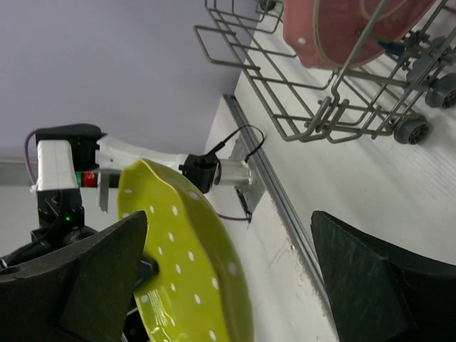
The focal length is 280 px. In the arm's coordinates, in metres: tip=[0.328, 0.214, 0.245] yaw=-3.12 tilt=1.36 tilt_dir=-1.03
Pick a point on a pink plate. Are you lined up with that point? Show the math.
Pink plate: pixel (342, 29)
Spot straight below the gripper: right of the picture
Gap right in the picture ≈ -0.012 m
Gap up in the picture ≈ 0.152 m
Picture right, in the arm's axes = (cos(yaw), sin(yaw)) = (cos(-3.12), sin(-3.12)) = (-1.000, -0.022)
Picture up, in the arm's axes = (-sin(yaw), cos(yaw)) = (0.022, -1.000)
Move = gap right * picture right + gap up * picture up = -0.012 * (-1.000, -0.022) + 0.152 * (0.022, -1.000) = (0.015, -0.152) m
Target = tip + move = (0.328, 0.214) + (0.015, -0.152) = (0.343, 0.062) m
Distance to move = sqrt(0.015^2 + (-0.152)^2) = 0.153 m
Lined up (within 0.02 m)? 0.153 >= 0.02, so no
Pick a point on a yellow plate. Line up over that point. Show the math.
Yellow plate: pixel (185, 257)
Spot straight below the gripper: right of the picture
Gap right in the picture ≈ -0.102 m
Gap up in the picture ≈ -0.032 m
Picture right, in the arm's axes = (cos(yaw), sin(yaw)) = (cos(-3.12), sin(-3.12)) = (-1.000, -0.022)
Picture up, in the arm's axes = (-sin(yaw), cos(yaw)) = (0.022, -1.000)
Move = gap right * picture right + gap up * picture up = -0.102 * (-1.000, -0.022) + (-0.032) * (0.022, -1.000) = (0.101, 0.034) m
Target = tip + move = (0.328, 0.214) + (0.101, 0.034) = (0.429, 0.248) m
Distance to move = sqrt(0.101^2 + 0.034^2) = 0.107 m
Lined up already (within 0.02 m)? 0.107 >= 0.02, so no
